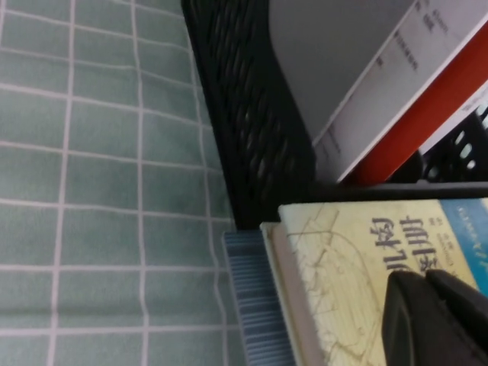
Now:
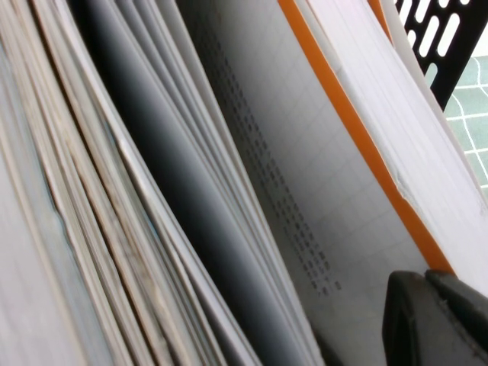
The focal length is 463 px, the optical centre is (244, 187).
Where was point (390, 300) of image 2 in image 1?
on the gripper
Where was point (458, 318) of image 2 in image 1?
on the gripper
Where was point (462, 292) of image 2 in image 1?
on the gripper
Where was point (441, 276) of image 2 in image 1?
on the gripper
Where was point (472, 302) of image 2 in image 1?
on the gripper
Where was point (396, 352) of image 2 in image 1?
on the gripper
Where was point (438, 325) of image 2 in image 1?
on the gripper
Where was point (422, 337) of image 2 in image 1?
on the gripper
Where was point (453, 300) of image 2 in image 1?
on the gripper
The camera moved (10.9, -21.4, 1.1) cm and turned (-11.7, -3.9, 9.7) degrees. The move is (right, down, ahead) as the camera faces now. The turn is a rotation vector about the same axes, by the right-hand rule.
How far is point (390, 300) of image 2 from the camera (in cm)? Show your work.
In image 1: it moves with the camera, so can't triangulate
Depth ≈ 11.3 cm
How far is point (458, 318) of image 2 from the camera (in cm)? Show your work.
In image 1: it moves with the camera, so can't triangulate
Depth ≈ 9.1 cm
